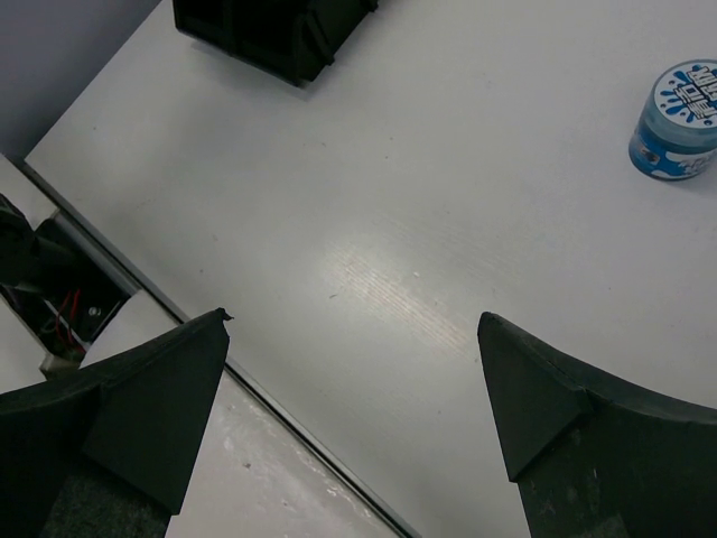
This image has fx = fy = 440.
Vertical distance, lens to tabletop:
38.0 cm
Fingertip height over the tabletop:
24.1 cm
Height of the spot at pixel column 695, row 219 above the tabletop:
0.0 cm
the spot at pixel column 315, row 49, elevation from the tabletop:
3.3 cm
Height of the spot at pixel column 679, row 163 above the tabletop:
2.8 cm
